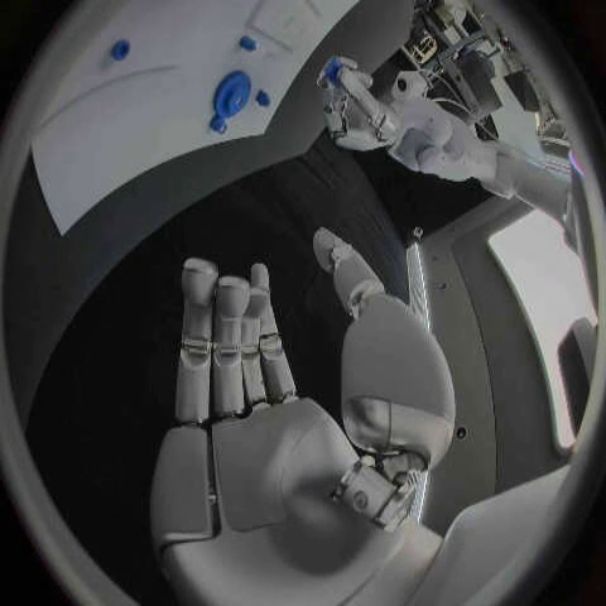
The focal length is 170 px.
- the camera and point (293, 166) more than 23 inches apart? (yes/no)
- yes
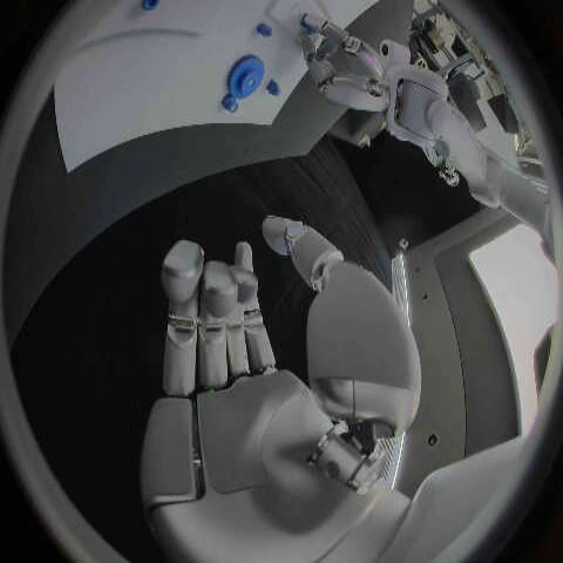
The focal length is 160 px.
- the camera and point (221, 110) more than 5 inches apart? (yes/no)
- yes
